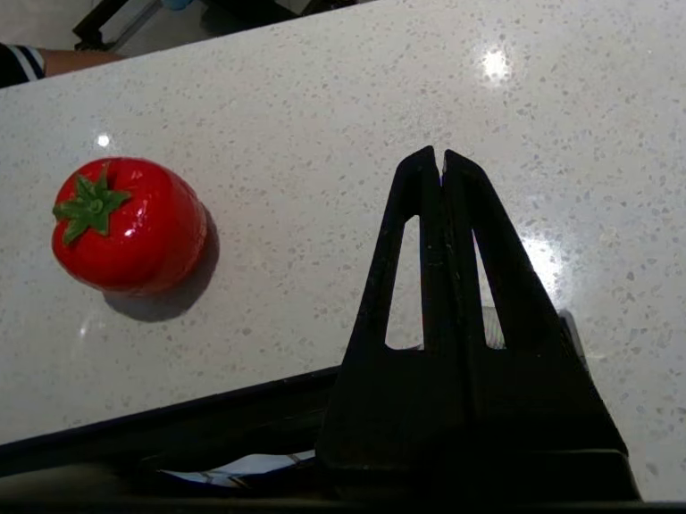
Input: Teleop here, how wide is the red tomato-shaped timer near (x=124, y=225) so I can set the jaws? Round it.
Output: ~3 inches
